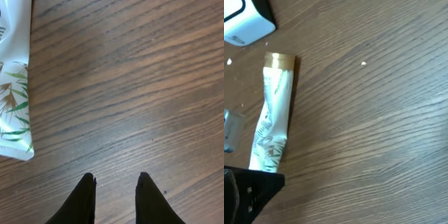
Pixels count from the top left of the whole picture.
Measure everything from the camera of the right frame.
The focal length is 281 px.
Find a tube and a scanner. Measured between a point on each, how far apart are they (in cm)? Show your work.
Tube: at (272, 123), depth ≈ 45.5 cm
Scanner: at (231, 3), depth ≈ 45.2 cm
Gap across the image ≈ 20.8 cm
Depth gap = 45.5 - 45.2 = 0.3 cm
Total distance = √(gap across the image² + depth gap²) = √(20.8² + 0.3²) = 20.8 cm
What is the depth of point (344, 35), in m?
0.459
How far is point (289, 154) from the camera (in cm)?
47.5
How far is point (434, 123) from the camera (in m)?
0.402
